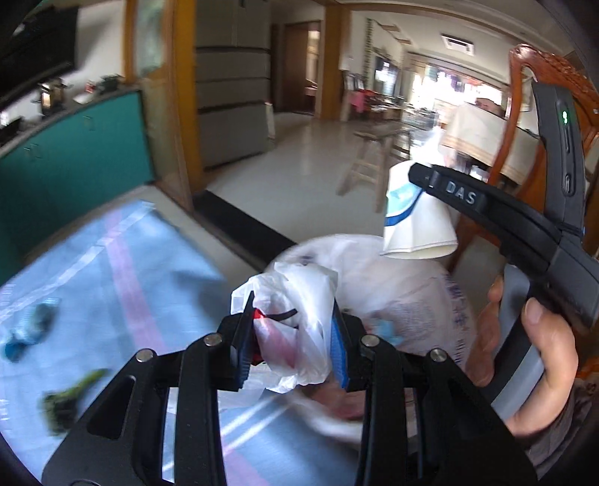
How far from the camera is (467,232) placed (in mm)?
631

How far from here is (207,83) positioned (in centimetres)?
127.3

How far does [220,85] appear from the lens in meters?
1.357

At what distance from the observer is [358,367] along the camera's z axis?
0.068 m

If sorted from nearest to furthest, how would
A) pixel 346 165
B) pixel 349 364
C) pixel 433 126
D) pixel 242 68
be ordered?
1. pixel 349 364
2. pixel 242 68
3. pixel 346 165
4. pixel 433 126

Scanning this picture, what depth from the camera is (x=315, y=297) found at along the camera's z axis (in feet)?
0.400

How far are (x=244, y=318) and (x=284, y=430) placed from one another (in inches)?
4.31

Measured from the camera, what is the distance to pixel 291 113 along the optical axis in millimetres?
4046

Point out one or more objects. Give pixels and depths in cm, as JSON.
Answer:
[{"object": "crumpled plastic bag", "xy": [296, 317], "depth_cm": 11.7}]

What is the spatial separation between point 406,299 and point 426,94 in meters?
5.779

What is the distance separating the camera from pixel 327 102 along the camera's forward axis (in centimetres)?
355.2

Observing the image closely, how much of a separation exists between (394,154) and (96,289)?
6.949ft

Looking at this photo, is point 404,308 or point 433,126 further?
point 433,126

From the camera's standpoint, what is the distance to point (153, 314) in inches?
7.78

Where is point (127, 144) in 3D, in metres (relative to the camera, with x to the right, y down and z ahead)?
(-1.132, -0.665, 1.200)

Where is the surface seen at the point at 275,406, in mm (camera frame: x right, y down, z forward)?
(-11, 126, 140)

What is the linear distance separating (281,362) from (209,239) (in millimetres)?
1046

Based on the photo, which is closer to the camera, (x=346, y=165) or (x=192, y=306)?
(x=192, y=306)
